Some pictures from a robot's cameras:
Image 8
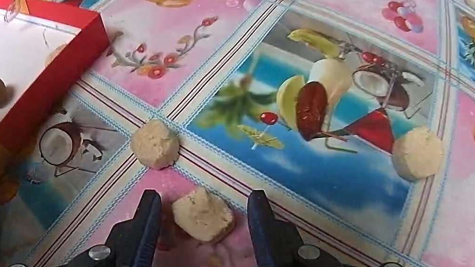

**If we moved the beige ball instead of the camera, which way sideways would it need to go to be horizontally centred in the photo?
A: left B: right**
B: right

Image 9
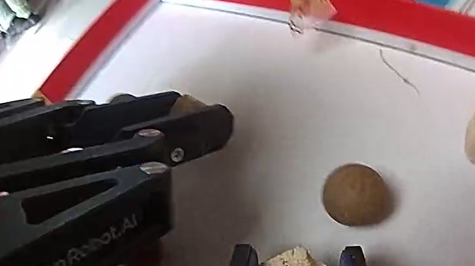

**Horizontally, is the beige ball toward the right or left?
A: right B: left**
A: right

